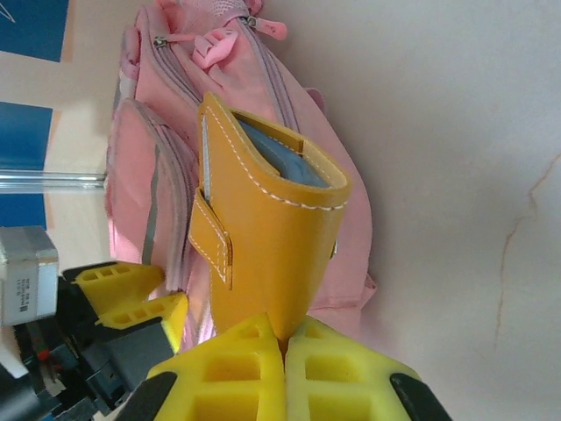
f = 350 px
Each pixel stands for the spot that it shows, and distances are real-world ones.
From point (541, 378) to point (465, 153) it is 12.3 cm.
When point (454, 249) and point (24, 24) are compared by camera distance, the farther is point (24, 24).
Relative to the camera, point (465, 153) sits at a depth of 19.8 cm.
